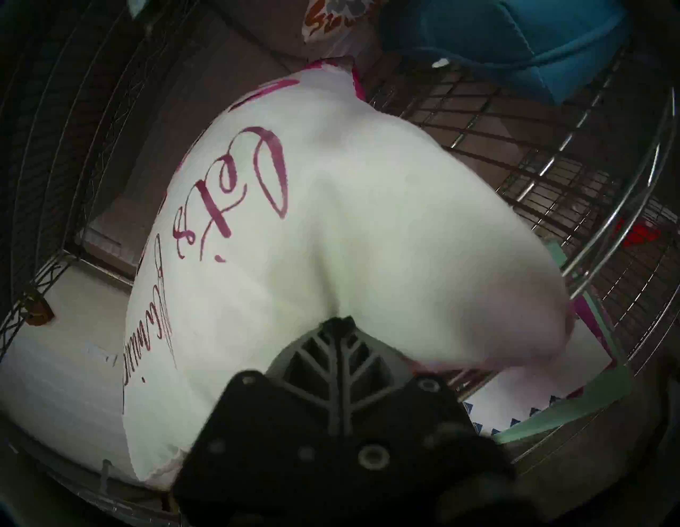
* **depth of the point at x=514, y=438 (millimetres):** 317
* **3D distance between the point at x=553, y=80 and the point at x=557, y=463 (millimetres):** 963
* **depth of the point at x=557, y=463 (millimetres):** 536
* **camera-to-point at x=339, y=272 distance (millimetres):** 108
